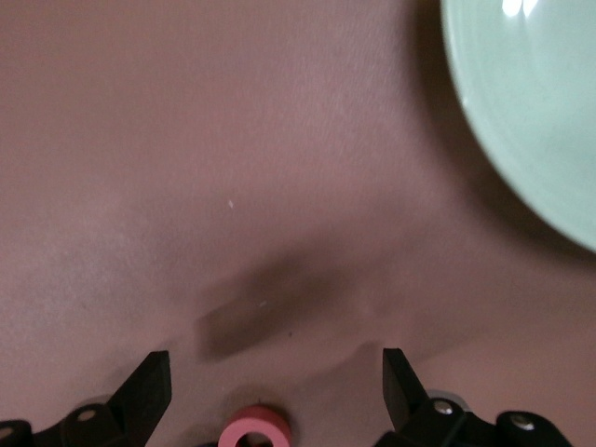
<question>What planar move lines the claw up with the mint green plate near x=522, y=56, no forward motion? (Unit: inches) Reply in plain English.</question>
<answer>3.8 inches to the right and 5.0 inches up.</answer>
